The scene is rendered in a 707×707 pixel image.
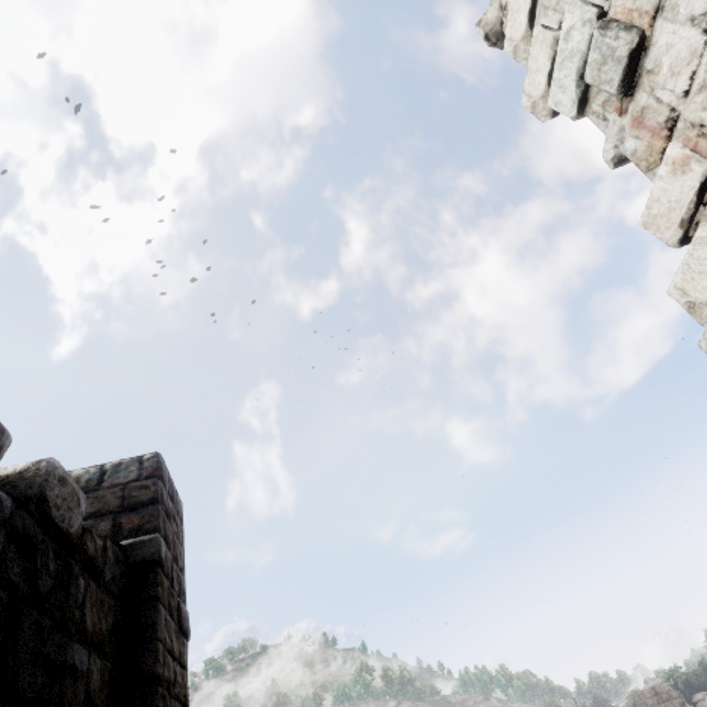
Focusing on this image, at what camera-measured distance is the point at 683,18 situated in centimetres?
302

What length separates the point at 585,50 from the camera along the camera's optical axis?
3689 millimetres

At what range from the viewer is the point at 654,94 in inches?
132

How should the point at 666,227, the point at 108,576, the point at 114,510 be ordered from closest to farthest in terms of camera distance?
the point at 666,227, the point at 108,576, the point at 114,510

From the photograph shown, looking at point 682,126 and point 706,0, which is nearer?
point 706,0

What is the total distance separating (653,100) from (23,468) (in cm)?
482

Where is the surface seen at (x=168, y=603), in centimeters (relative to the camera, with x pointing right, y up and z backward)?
(-190, -253, -464)

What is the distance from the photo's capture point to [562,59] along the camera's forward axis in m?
3.92

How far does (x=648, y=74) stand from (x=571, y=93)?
0.66 meters

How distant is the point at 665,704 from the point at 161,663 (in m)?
22.2

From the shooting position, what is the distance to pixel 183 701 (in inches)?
181

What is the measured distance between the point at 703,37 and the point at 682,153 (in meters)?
0.60

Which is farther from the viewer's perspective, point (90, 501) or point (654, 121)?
point (90, 501)

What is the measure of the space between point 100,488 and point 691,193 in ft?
18.8

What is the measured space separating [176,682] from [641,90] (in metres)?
6.13

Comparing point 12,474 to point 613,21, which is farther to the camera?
point 613,21

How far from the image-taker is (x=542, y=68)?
420cm

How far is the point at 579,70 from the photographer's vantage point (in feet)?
12.4

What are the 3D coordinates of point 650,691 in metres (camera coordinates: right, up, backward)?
(10.83, -12.70, -19.29)

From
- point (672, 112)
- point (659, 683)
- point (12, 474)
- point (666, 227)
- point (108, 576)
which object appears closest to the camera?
point (12, 474)

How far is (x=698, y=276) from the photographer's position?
336 cm

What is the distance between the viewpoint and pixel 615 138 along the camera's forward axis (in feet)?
12.2

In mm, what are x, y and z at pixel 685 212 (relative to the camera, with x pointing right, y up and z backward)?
(2032, 875, -3331)
